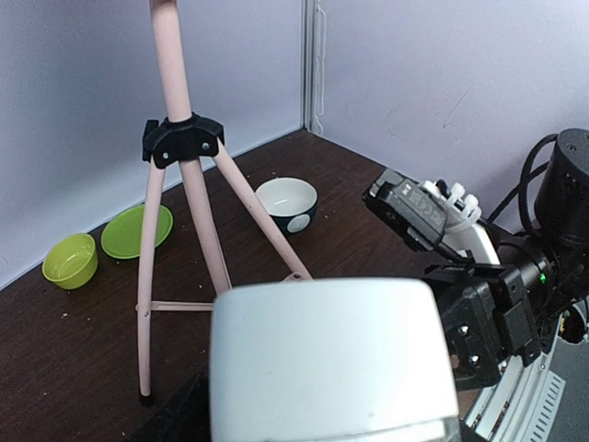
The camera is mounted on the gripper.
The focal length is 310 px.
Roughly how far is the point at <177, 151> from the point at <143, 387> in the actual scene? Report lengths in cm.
27.5 centimeters.

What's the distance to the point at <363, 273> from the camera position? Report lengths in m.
0.491 meters.

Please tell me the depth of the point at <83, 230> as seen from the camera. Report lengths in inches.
22.1 inches.

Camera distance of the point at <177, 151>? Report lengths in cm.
21.6 centimeters.

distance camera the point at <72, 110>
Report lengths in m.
0.442 meters.

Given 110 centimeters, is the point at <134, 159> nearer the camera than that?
Yes.

